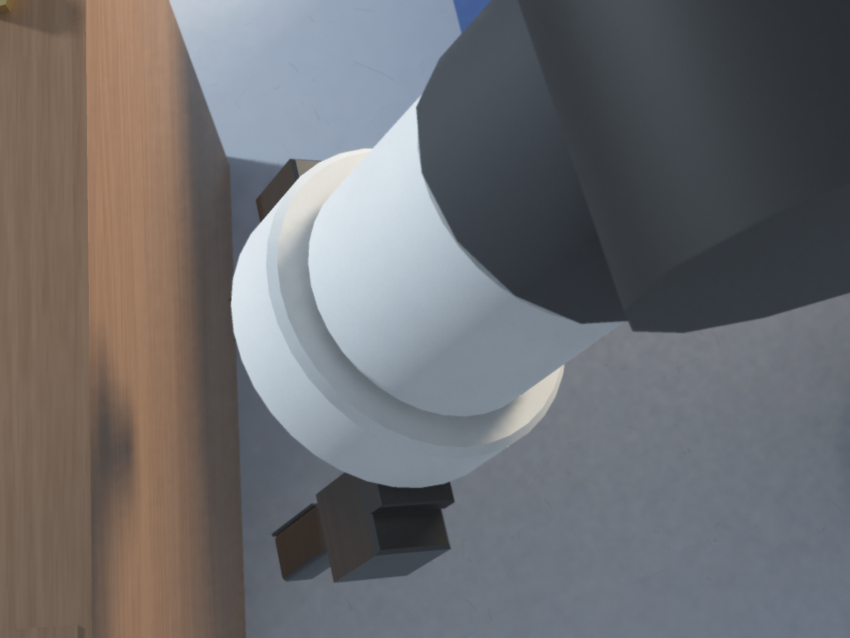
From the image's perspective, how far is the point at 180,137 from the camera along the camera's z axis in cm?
58.7

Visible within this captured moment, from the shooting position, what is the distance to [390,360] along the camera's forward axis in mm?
331

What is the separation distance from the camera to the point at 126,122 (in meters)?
0.468

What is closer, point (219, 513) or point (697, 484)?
point (219, 513)

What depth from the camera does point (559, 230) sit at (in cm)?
27.9

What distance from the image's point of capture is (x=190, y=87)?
626mm

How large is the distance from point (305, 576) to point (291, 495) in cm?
30.6

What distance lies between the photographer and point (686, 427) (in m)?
0.727

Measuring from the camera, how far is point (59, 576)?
14.85 inches

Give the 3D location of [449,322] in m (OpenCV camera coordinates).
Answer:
(0.005, 0.001, 0.313)

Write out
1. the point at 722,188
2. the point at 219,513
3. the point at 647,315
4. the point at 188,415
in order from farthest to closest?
1. the point at 219,513
2. the point at 188,415
3. the point at 647,315
4. the point at 722,188

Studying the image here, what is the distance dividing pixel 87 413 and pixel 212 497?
0.232m

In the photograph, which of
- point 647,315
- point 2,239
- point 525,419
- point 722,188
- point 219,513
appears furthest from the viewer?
point 219,513

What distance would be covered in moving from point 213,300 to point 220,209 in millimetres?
63

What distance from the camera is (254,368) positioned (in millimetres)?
351

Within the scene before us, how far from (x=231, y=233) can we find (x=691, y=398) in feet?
0.789

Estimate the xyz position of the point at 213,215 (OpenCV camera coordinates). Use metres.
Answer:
(-0.095, -0.047, 0.679)

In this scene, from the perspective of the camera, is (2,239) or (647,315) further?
(2,239)

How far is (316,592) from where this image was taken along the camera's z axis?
27.87 inches

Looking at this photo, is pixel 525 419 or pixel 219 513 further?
pixel 219 513

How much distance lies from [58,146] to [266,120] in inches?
14.37

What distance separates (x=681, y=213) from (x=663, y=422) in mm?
511

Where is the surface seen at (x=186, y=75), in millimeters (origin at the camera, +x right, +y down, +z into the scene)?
(-98, -100, 615)
